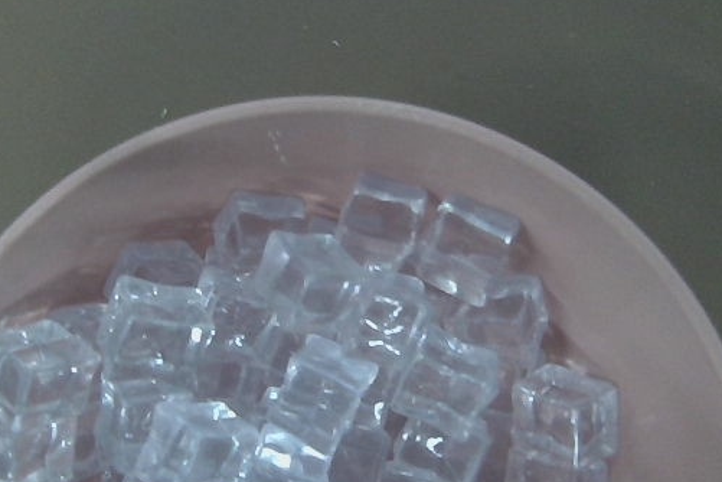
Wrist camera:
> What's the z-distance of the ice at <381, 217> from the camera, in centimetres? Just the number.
19
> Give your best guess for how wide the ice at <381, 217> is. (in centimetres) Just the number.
2
